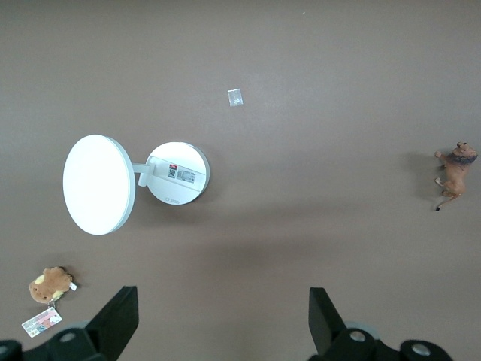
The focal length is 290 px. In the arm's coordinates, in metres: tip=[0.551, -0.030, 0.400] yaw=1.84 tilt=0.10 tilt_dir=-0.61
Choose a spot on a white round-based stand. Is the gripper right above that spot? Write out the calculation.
White round-based stand: at (99, 177)
Going straight down, the gripper lands at: (253, 184)
Error right in the picture: about -0.165 m
Error up in the picture: about 0.048 m
Picture right, in the arm's axes = (cos(yaw), sin(yaw)) = (cos(1.84), sin(1.84)) = (-0.266, 0.964)
Picture up, in the arm's axes = (-sin(yaw), cos(yaw)) = (-0.964, -0.266)
Move = error right * picture right + error up * picture up = -0.165 * (-0.266, 0.964) + 0.048 * (-0.964, -0.266) = (-0.002, -0.172) m
New position = tip + move = (0.551, -0.030) + (-0.002, -0.172) = (0.549, -0.202) m
Distance to move = sqrt((-0.002)^2 + (-0.172)^2) = 0.172 m
Lined up (within 0.02 m)? 0.172 >= 0.02, so no
